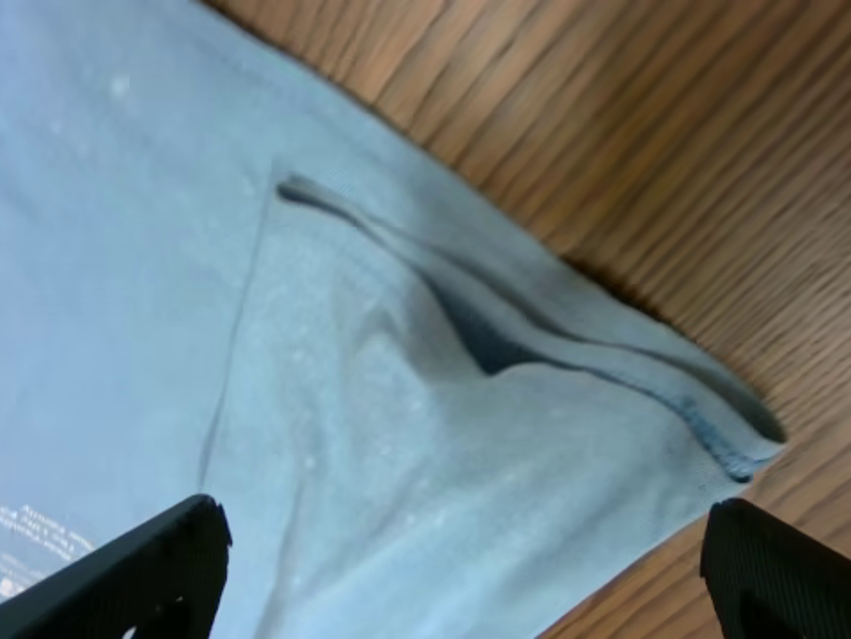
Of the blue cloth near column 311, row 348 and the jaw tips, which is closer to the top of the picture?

the blue cloth near column 311, row 348

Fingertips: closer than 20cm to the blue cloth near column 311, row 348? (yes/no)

yes

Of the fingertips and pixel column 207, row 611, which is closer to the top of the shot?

the fingertips

